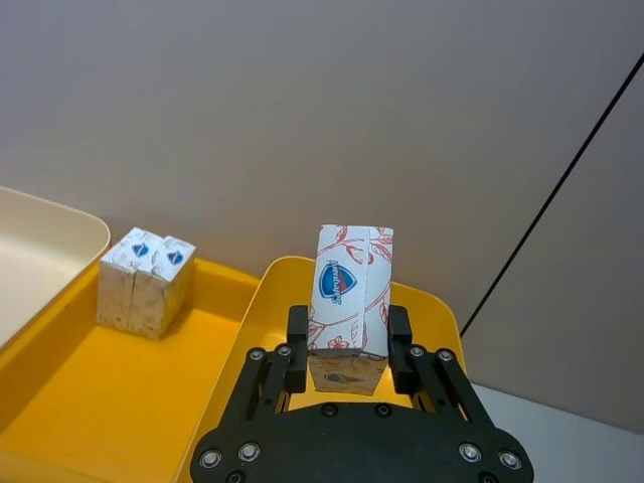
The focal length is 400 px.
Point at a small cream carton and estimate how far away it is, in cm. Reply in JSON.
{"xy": [349, 301], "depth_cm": 16.0}
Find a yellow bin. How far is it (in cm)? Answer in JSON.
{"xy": [104, 405], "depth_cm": 36.8}
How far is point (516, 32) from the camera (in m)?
0.285
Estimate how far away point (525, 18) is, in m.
0.279
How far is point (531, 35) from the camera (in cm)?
28.4
